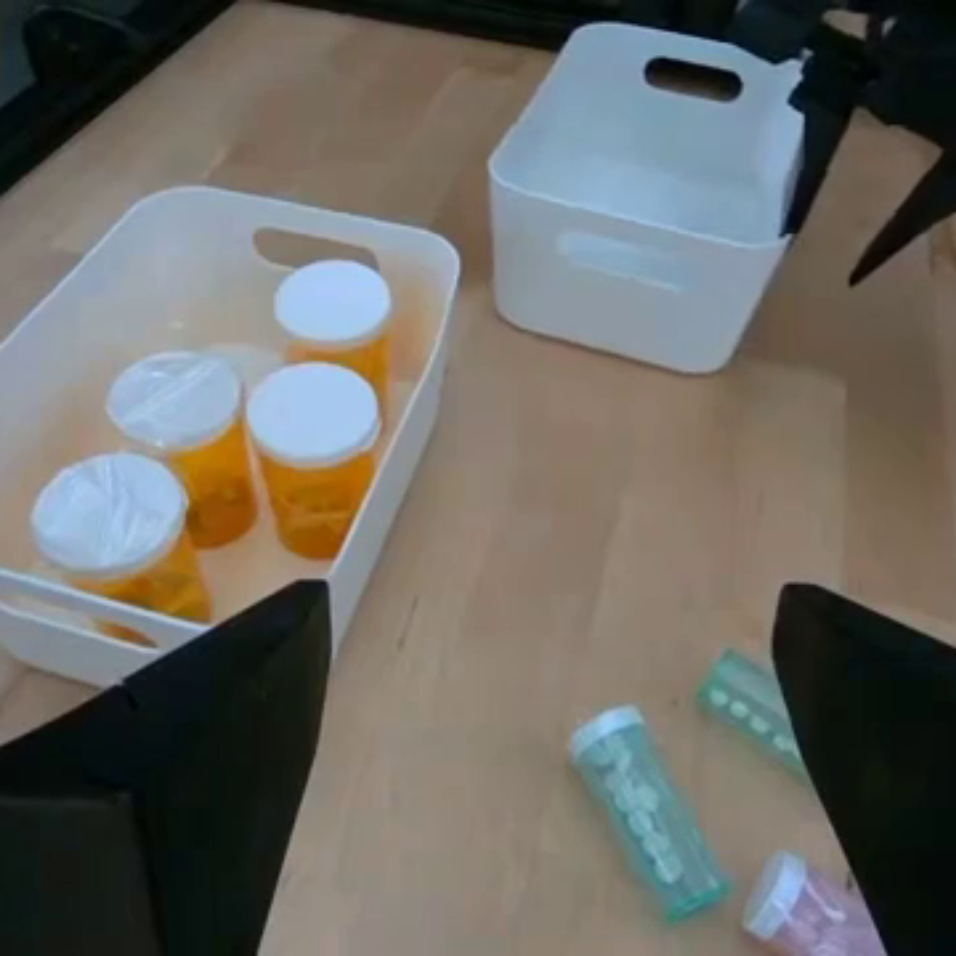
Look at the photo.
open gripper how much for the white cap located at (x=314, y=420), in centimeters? 4.4
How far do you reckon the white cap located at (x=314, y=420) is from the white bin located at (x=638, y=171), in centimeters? 33.4
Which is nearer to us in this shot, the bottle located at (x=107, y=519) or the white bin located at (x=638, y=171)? bottle
